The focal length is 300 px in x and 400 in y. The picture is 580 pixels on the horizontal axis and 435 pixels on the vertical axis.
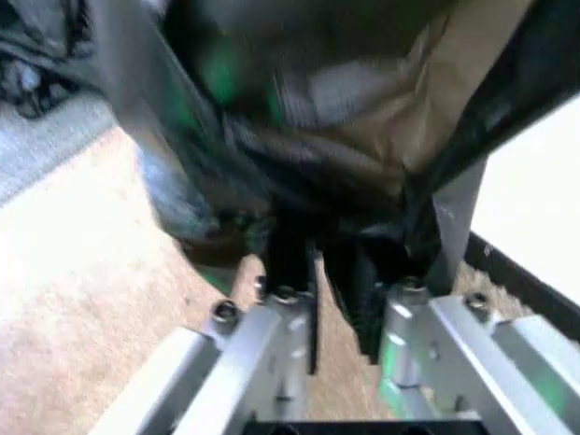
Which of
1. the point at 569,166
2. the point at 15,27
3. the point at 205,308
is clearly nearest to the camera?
the point at 569,166

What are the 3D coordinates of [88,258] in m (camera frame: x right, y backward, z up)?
(-0.371, -0.547, -0.056)

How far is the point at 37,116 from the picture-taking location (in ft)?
2.359

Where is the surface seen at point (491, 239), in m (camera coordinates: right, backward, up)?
(0.342, -0.512, -0.028)

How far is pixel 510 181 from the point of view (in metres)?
0.449

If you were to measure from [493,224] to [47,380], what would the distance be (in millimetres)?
718

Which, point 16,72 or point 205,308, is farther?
point 16,72

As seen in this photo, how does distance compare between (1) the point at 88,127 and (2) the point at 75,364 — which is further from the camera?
(1) the point at 88,127

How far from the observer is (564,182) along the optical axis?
1.319 feet

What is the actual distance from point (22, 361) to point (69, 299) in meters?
0.087

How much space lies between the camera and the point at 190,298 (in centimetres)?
52.6

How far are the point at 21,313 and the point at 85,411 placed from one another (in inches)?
7.36

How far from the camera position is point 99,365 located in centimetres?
45.5

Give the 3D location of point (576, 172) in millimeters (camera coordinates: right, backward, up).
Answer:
(368, -388, 44)

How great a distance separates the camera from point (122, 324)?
49.0cm

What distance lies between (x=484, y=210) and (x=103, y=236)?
2.242 feet

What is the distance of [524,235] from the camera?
47.1 cm

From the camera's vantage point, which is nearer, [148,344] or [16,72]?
[148,344]

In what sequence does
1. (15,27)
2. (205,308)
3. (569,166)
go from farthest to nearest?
(15,27) > (205,308) > (569,166)

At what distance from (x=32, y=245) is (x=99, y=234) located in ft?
0.383

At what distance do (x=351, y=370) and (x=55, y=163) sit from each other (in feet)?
2.285

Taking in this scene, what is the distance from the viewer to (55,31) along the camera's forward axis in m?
0.690

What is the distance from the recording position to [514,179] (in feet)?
1.454
